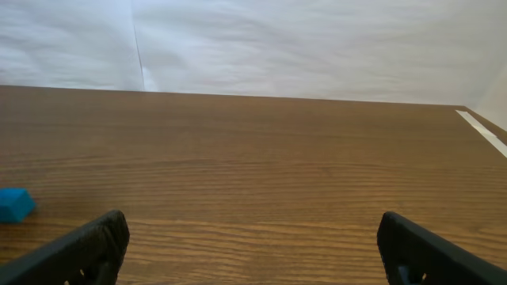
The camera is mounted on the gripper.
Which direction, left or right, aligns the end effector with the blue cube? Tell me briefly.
Left.

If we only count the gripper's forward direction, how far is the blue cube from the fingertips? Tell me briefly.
14.6 cm more.

